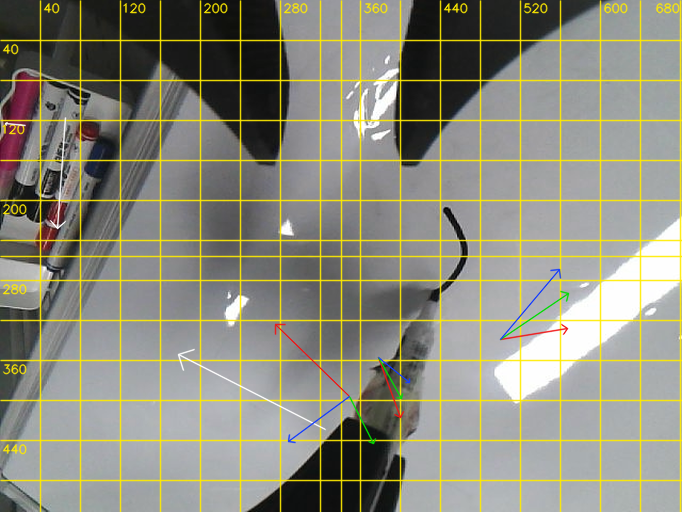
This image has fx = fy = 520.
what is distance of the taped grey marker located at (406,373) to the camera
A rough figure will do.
About 23 cm.
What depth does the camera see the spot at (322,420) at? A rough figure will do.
About 32 cm.
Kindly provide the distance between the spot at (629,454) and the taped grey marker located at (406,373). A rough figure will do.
About 12 cm.
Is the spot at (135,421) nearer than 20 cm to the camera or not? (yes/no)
No.
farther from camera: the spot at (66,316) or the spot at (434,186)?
The spot at (66,316).
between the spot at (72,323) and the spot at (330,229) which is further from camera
The spot at (72,323).
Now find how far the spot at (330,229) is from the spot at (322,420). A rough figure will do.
About 12 cm.
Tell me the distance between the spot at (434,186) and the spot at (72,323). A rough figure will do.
About 27 cm.
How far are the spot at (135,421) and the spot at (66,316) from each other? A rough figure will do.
About 9 cm.
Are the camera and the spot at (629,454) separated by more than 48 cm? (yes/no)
No.
